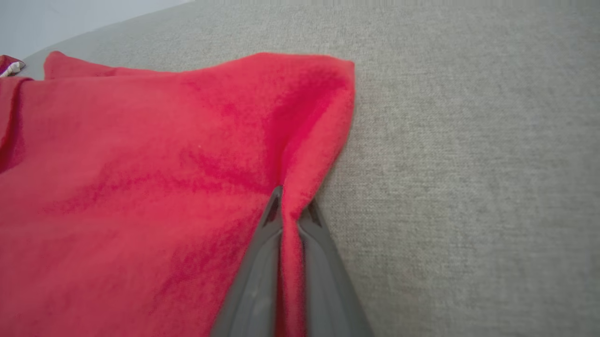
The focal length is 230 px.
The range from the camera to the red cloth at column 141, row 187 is 104 millimeters.
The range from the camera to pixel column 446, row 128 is 101 millimeters.
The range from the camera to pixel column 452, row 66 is 117 millimeters.
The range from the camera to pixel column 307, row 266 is 69 millimeters.
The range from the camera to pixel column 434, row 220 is 86 millimeters.
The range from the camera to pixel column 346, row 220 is 93 millimeters.
